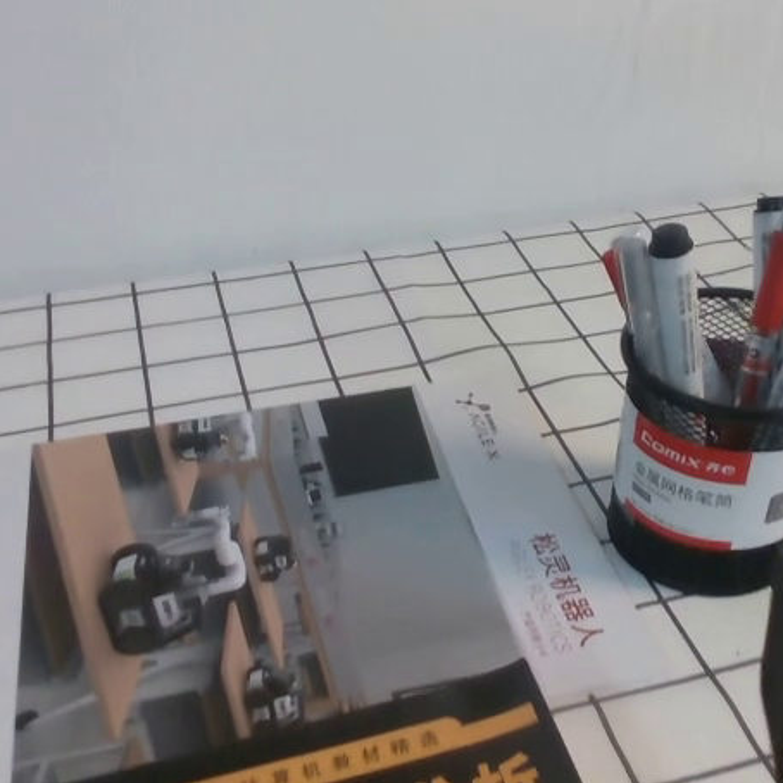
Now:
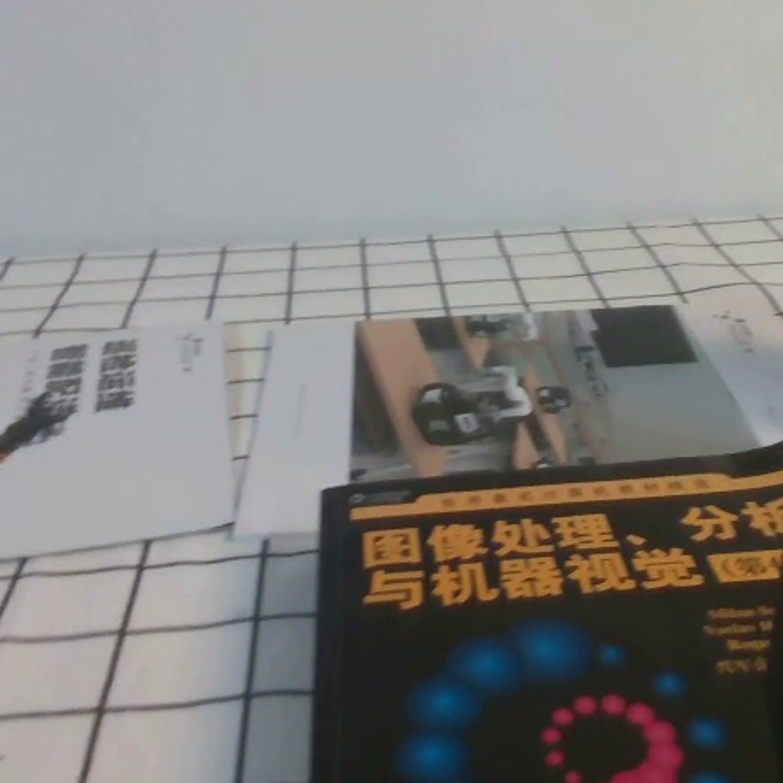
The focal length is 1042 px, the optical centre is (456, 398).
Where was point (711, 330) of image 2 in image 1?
[453, 424]
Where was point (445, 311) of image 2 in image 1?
[148, 415]
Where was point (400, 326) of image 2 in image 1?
[90, 449]
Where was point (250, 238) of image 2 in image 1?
out of view
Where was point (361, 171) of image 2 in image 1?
[35, 221]
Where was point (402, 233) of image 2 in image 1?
[99, 286]
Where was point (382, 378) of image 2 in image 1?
[63, 543]
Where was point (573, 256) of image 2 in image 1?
[303, 310]
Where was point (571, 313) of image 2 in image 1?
[297, 409]
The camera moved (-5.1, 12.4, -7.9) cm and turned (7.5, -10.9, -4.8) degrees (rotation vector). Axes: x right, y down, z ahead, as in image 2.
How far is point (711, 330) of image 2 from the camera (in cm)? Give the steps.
Match in image 1: (453, 424)
Lens distortion: small
Corrected for the turn = (453, 424) rotated by (-7.5, 10.9, 4.8) degrees = (647, 572)
Parallax in y = 572 - 330 = 242 px
Pixels from centre = 572 - 398 = 174 px
Depth = (focal length * move down - pixels from centre * move ahead) / parallax = (1042 * 12.4 - 174 * (-7.9)) / 242 = (12920.8 - (-1374.6)) / 242 = 14295.4 / 242 = 59.1 cm
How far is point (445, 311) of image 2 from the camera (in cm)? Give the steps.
Match in image 1: (148, 415)
Lens distortion: small
Corrected for the turn = (148, 415) rotated by (-7.5, 10.9, 4.8) degrees = (347, 532)
Parallax in y = 532 - 311 = 221 px
Pixels from centre = 532 - 398 = 134 px
Depth = (focal length * move down - pixels from centre * move ahead) / parallax = (1042 * 12.4 - 134 * (-7.9)) / 221 = (12920.8 - (-1058.6)) / 221 = 13979.4 / 221 = 63.3 cm
